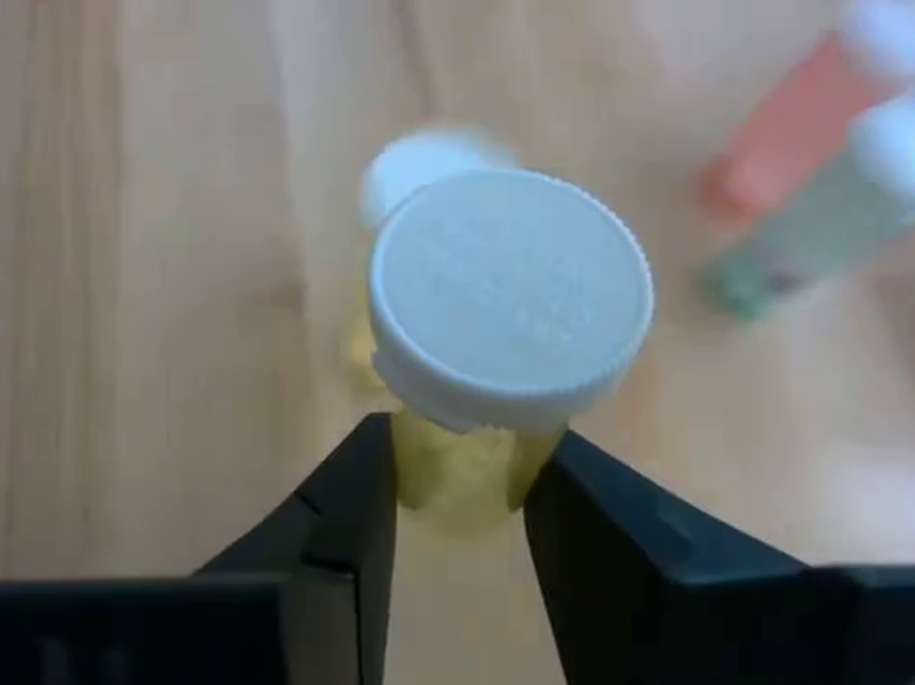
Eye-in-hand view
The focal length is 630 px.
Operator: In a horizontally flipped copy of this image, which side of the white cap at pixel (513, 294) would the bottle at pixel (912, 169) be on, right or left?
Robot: left
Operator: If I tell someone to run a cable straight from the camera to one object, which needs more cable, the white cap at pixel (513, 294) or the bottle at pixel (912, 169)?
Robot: the bottle
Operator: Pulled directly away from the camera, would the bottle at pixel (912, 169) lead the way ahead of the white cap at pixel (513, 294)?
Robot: yes
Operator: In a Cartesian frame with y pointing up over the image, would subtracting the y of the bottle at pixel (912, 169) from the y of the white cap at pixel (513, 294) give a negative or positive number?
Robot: negative
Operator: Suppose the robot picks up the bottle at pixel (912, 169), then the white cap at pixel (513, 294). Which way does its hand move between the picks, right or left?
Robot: left
